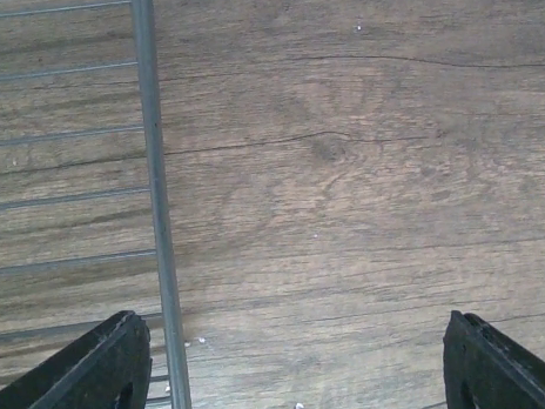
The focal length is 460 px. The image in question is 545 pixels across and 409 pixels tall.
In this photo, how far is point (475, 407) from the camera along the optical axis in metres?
0.08

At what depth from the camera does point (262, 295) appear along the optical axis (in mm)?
250

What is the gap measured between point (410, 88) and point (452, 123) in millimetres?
32

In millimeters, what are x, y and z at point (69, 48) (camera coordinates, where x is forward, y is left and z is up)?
(237, 106, 81)

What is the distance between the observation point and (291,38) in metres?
0.24

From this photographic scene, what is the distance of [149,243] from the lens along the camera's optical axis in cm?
24.5

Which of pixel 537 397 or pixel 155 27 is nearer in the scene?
pixel 537 397

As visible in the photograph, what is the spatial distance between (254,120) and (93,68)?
8.8cm

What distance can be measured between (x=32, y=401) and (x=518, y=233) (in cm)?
26.3

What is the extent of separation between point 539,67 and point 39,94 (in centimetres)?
27.8

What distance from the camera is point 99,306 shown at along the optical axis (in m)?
0.24

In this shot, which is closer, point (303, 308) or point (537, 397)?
point (537, 397)

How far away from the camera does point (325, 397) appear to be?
10.05 inches

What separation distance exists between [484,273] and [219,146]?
0.543 ft

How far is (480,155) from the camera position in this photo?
25.5cm

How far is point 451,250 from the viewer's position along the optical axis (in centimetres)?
25.7

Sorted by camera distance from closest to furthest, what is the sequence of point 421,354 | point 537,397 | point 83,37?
point 537,397 → point 83,37 → point 421,354

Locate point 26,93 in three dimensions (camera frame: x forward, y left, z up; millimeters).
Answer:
(237, 127, 58)

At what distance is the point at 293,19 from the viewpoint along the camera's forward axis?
244 millimetres

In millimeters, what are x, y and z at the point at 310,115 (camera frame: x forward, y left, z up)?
(247, -21, 49)

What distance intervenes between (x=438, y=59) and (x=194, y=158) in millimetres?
147

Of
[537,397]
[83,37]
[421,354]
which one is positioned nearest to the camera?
[537,397]
